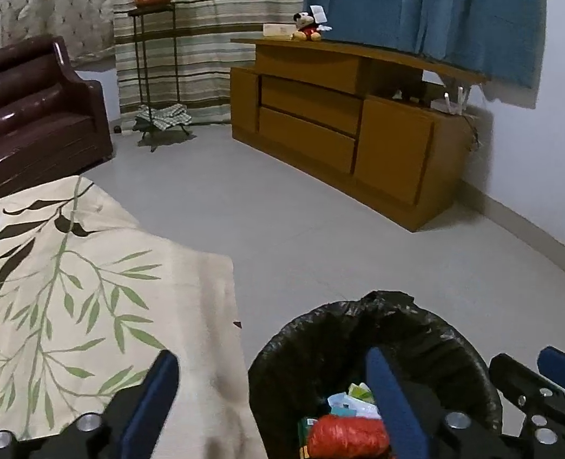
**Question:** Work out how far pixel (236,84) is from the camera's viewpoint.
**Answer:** 1.85 meters

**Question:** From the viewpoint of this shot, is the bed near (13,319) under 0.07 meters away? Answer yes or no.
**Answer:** no

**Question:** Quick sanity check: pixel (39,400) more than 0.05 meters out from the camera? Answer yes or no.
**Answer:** yes

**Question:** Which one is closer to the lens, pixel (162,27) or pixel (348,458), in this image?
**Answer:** pixel (348,458)

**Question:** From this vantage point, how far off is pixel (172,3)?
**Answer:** 1.69 meters

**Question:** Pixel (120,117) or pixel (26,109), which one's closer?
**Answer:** pixel (26,109)

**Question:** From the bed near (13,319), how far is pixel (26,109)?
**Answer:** 2.22 meters

